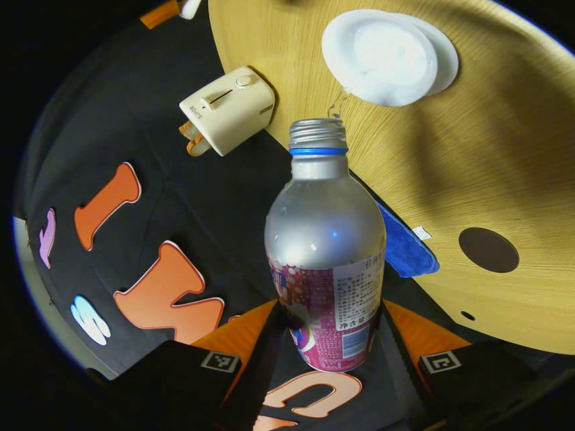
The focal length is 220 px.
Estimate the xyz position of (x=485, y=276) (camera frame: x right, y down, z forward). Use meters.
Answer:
(0.318, 0.117, 0.222)

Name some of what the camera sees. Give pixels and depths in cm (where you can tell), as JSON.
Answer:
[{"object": "silver water bottle", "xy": [324, 241]}, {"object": "white teacup", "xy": [381, 56]}, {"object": "dark round coaster", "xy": [489, 249], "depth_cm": 18.4}]

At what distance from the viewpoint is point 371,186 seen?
344mm

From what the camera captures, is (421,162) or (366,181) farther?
(366,181)

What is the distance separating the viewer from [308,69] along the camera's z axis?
0.766 feet

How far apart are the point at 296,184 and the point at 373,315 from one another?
0.092 metres

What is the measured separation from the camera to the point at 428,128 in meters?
0.160

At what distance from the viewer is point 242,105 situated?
33.8cm

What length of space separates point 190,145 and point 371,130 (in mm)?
367

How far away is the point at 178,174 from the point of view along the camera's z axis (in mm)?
522

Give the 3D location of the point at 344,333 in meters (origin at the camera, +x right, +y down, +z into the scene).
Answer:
(0.027, 0.070, 0.092)

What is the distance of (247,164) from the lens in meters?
0.538

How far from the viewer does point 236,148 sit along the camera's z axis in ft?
1.819

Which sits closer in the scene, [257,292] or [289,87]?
[289,87]

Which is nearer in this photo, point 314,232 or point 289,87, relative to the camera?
point 314,232

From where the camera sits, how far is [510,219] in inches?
5.04

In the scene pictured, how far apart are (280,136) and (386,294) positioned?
1.762 ft

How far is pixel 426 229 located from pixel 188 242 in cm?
49.9
